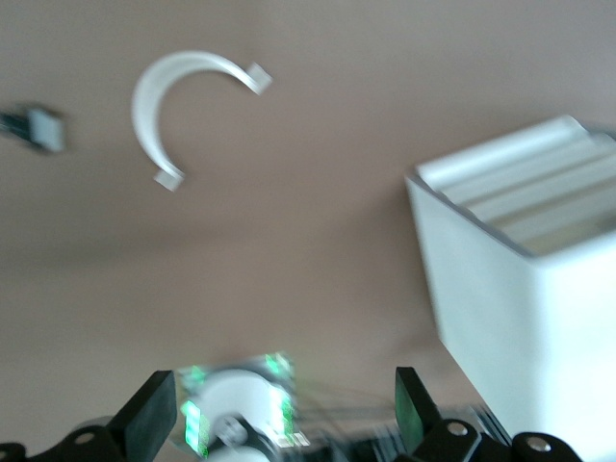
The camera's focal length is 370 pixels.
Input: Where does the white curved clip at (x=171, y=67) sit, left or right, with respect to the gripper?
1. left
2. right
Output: 1
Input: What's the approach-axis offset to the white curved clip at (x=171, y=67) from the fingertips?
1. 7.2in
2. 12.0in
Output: 2
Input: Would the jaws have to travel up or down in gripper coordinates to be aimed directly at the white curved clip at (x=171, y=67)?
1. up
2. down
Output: 1
